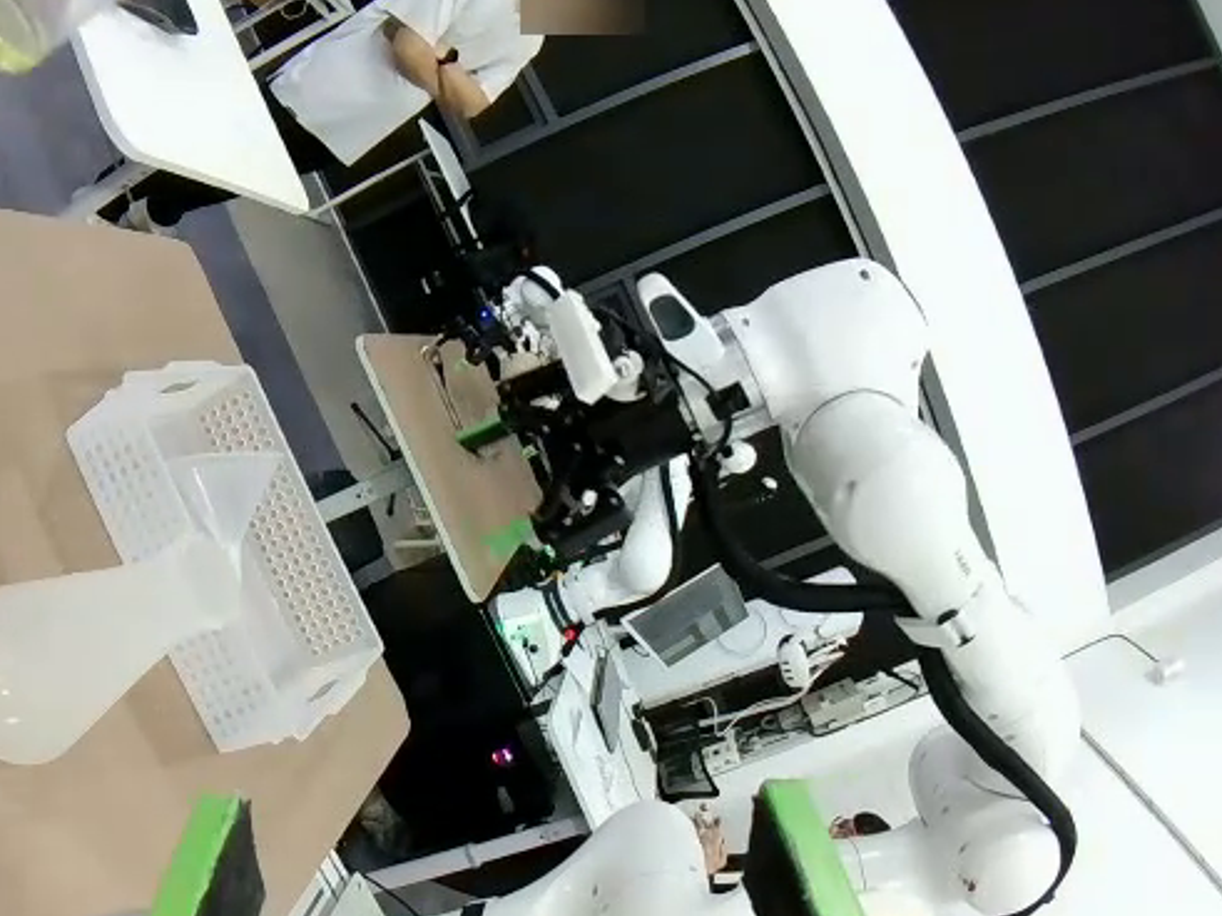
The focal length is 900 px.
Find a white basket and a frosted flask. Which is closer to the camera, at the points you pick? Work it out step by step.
White basket: at (299, 608), depth ≈ 80.2 cm
Frosted flask: at (51, 665), depth ≈ 39.8 cm
Compare the depths: 39.8 < 80.2
Answer: frosted flask
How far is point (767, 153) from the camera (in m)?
4.029
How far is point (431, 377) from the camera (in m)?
2.121
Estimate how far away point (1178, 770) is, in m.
3.001
